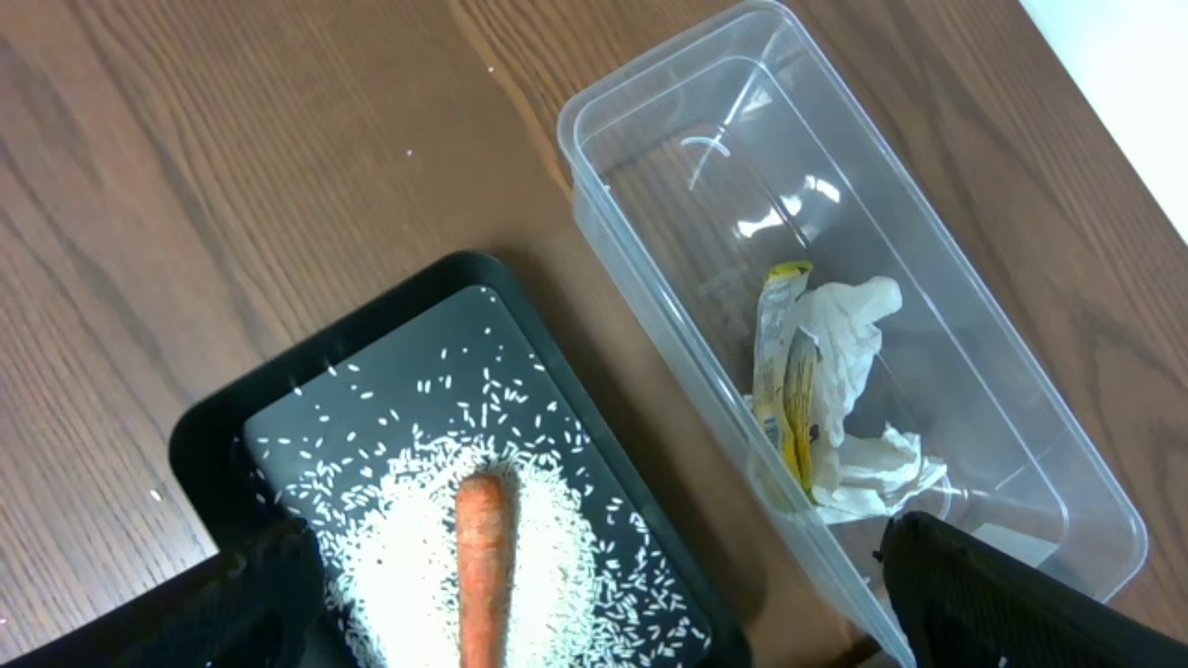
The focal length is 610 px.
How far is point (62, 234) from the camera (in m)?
0.329
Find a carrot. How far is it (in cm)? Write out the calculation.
Location: (481, 576)
Edges: (459, 571), (505, 571)
Size in pixels = 505 - 459 = 46 px
Real size ~ 2.4 cm
Depth = focal length * real size / size in pixels = 610 * 2.4 / 46 = 31.8 cm
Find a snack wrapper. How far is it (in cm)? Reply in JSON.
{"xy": [789, 401], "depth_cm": 29.8}
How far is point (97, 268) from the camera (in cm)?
32.9
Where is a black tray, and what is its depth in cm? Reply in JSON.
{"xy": [244, 436], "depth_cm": 32.5}
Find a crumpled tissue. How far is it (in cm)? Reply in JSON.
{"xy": [845, 372], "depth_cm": 31.5}
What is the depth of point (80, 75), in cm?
34.1
